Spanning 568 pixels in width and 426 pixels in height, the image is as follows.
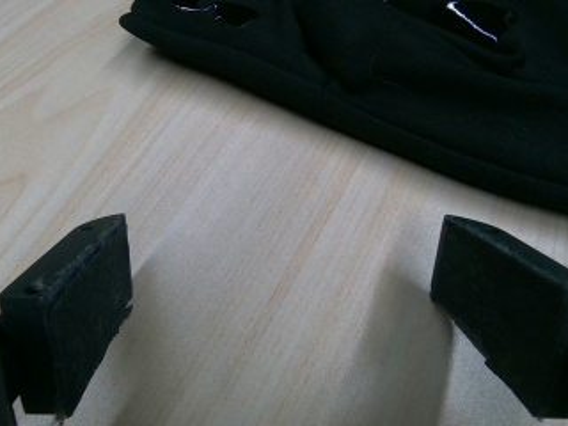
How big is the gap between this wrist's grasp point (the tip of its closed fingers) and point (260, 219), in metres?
0.009

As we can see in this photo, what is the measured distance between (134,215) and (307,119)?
6.6 centimetres

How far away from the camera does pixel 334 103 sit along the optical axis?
0.436 feet

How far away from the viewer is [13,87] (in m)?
0.131

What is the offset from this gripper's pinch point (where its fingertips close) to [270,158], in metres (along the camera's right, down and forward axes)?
(-0.004, -0.025, 0.012)

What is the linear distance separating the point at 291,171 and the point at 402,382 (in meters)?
0.067

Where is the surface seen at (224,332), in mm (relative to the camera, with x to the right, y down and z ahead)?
(-16, 31, 99)

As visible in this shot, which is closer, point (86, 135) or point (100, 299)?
point (100, 299)

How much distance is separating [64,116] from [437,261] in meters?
0.125

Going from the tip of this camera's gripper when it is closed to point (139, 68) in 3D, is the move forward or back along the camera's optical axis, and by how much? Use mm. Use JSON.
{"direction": "forward", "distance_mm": 26}

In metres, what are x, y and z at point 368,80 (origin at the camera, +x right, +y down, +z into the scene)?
(0.029, -0.046, 0.138)

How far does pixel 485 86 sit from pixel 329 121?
5.1 cm

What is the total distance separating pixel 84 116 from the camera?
128mm

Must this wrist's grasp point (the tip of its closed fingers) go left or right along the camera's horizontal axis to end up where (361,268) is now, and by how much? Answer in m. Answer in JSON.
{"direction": "right", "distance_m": 0.022}

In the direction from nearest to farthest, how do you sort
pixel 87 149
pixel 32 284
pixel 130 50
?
pixel 32 284 < pixel 87 149 < pixel 130 50

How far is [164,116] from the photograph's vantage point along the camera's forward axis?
130 mm

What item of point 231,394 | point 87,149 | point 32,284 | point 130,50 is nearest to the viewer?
point 32,284

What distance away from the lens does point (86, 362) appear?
68 millimetres

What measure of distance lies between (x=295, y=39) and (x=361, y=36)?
0.078 ft

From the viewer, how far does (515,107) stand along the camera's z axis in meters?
0.129

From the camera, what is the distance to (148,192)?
11.6cm

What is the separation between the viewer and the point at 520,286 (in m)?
0.070

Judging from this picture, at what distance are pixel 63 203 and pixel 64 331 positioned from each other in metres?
0.064

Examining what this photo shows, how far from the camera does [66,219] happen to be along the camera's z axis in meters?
0.109

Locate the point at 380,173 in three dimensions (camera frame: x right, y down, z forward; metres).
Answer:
(0.031, -0.013, 0.127)

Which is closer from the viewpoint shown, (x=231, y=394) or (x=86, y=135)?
(x=231, y=394)
